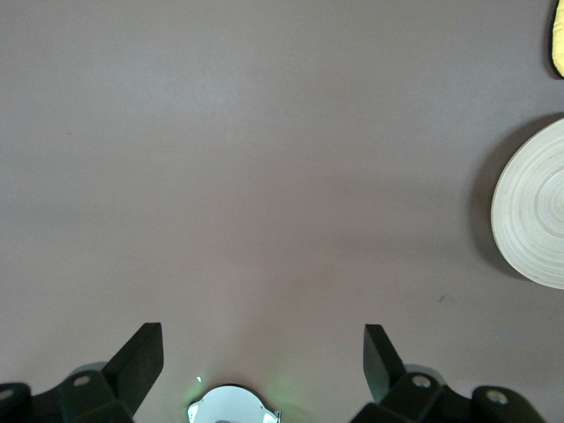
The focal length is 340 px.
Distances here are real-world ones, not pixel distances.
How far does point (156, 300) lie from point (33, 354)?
31.3 centimetres

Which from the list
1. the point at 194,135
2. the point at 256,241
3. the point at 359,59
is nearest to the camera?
the point at 359,59

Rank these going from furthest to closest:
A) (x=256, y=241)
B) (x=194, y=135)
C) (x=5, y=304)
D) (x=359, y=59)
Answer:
(x=5, y=304) → (x=256, y=241) → (x=194, y=135) → (x=359, y=59)

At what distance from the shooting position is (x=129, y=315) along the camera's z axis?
69.1 cm

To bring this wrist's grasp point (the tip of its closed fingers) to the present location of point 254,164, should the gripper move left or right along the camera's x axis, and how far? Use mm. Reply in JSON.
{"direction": "left", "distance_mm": 43}

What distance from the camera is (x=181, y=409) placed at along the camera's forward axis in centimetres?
74.0

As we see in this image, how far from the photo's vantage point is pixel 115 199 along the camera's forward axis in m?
0.63

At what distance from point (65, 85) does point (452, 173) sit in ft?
2.26

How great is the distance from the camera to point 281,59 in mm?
558

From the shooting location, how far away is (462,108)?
562mm

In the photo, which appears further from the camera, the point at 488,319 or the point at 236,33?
the point at 488,319

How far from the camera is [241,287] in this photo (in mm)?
661

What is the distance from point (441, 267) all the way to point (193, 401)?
1.920ft

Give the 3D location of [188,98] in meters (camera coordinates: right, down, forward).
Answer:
(-0.165, -0.200, 0.582)

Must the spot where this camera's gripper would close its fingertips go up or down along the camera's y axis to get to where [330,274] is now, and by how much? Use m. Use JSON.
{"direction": "down", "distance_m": 0.049}

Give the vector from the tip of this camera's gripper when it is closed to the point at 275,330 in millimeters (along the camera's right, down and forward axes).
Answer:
(-8, 166, 515)

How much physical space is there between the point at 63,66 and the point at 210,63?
0.839 ft

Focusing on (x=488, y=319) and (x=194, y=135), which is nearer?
(x=194, y=135)

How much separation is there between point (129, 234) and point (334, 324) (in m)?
0.43

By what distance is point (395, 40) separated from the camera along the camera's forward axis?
0.54 m

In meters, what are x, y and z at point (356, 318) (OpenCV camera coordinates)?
(0.139, 0.201, 0.663)

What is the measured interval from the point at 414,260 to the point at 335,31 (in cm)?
41.9

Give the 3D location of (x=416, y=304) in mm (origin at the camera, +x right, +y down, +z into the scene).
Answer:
(251, 170, 650)

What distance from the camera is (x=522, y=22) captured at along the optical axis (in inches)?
20.78

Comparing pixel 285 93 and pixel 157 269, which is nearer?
pixel 285 93

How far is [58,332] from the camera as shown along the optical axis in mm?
710

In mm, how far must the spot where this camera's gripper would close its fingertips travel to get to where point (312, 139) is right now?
467
